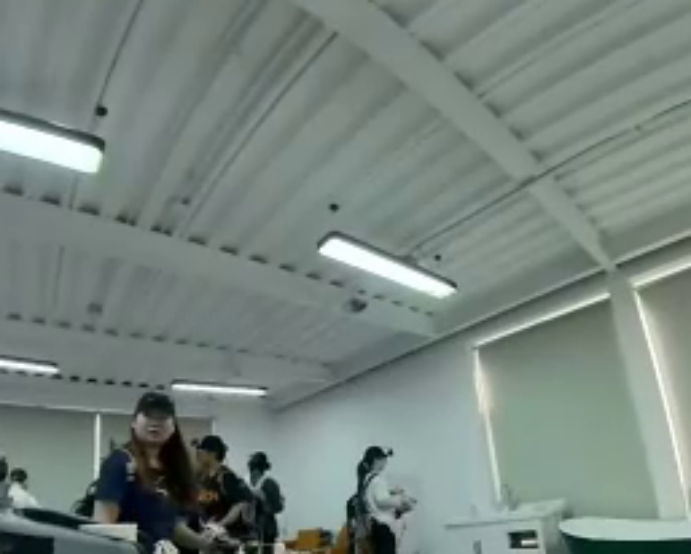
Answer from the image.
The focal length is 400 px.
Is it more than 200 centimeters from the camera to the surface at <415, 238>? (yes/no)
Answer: yes
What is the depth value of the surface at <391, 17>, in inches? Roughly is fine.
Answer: Maybe 67 inches.
